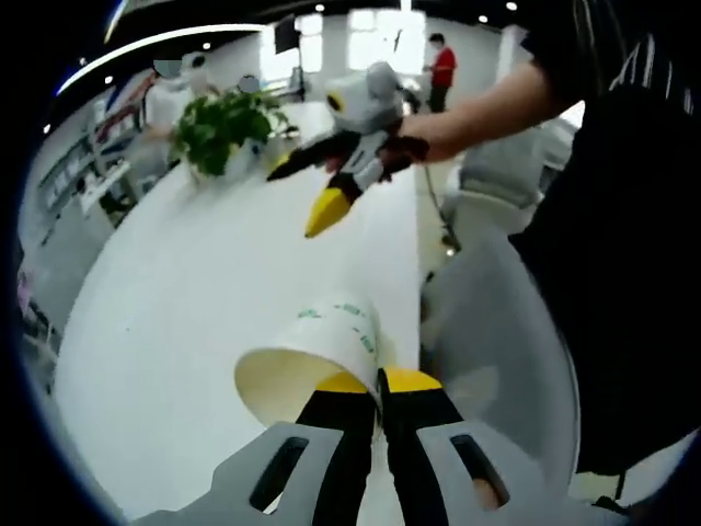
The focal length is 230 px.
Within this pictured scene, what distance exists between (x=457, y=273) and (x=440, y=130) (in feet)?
0.629

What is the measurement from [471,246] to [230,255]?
0.447m

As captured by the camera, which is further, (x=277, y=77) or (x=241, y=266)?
(x=277, y=77)

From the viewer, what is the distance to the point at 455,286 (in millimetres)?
313

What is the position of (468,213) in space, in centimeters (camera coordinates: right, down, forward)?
(49.8, -27.9, 110.6)

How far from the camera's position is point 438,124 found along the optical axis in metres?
0.226

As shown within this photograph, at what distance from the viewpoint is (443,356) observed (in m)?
0.301

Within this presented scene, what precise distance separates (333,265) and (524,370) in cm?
33.3

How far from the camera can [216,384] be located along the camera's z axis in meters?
0.260

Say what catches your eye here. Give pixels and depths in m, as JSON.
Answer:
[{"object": "grey chair", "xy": [494, 319], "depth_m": 0.238}, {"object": "potted green plant", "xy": [225, 126], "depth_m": 0.442}, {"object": "table", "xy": [196, 329], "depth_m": 0.312}]

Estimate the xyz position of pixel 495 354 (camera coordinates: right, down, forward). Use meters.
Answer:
(0.139, 0.098, 0.222)

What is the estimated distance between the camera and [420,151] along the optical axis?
0.227 meters

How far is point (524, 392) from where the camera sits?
0.563 ft

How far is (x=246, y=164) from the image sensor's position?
61.8cm

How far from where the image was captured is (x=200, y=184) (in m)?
0.626

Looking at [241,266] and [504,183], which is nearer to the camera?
[241,266]

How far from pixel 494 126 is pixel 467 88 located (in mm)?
5083

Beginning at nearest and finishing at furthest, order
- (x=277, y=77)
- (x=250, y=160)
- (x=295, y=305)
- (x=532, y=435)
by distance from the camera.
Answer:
(x=532, y=435), (x=295, y=305), (x=250, y=160), (x=277, y=77)
